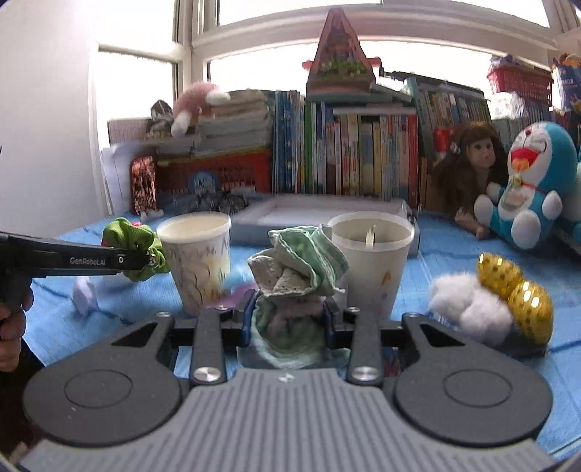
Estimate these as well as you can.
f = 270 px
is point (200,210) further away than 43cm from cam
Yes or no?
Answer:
yes
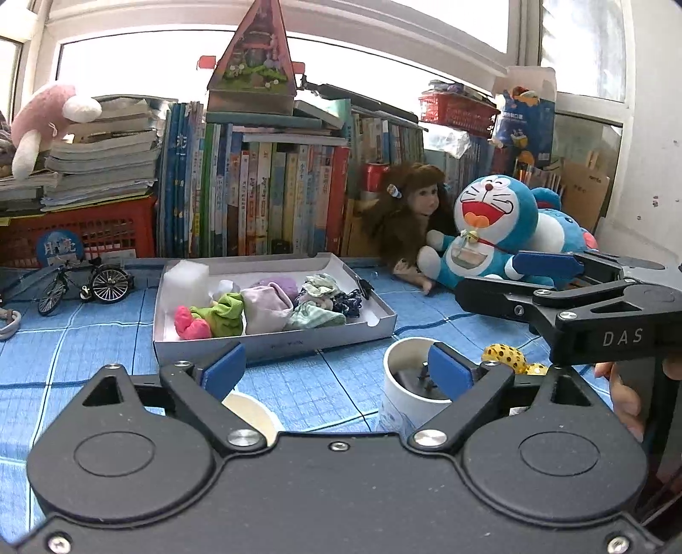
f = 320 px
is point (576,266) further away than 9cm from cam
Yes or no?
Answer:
yes
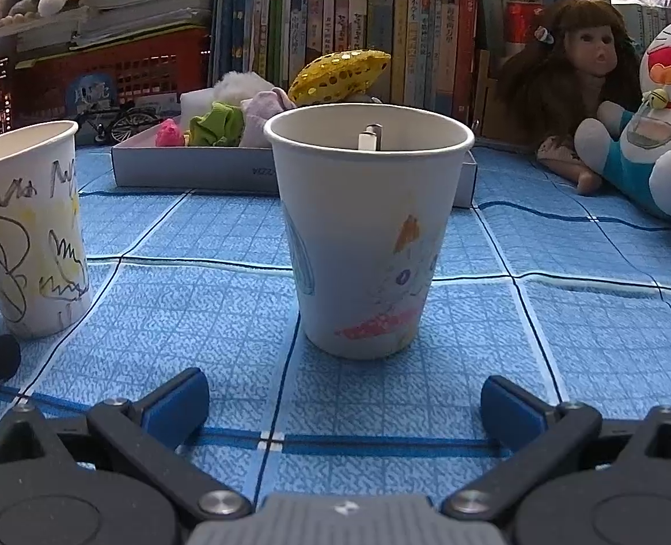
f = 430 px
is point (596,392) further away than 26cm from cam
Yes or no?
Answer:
no
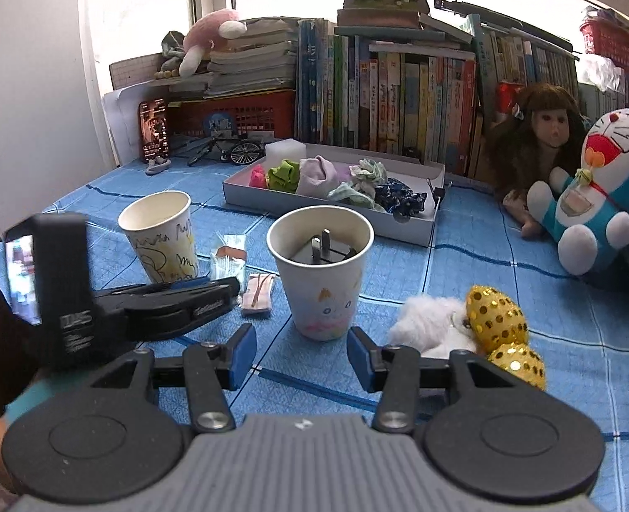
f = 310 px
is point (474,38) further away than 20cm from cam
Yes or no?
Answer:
yes
